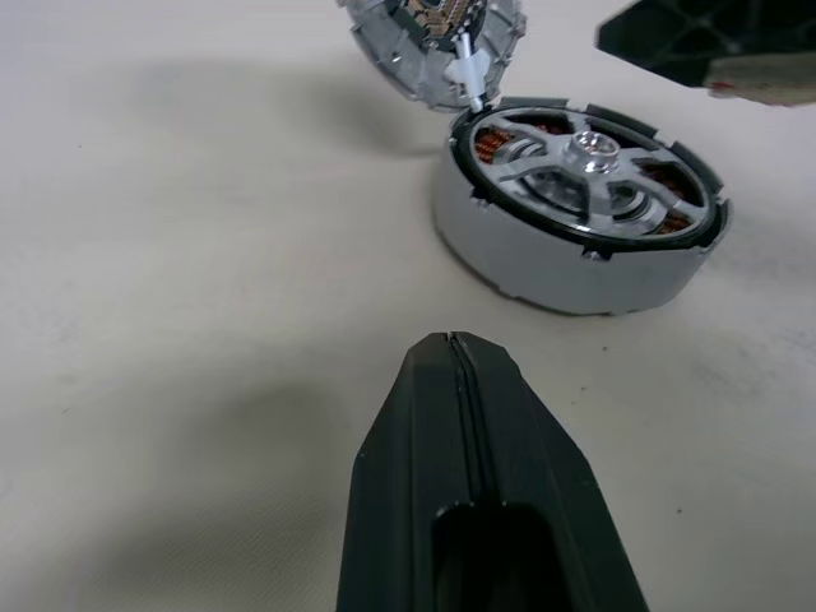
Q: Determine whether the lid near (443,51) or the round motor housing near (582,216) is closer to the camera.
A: the round motor housing
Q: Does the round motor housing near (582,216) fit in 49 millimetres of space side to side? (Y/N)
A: N
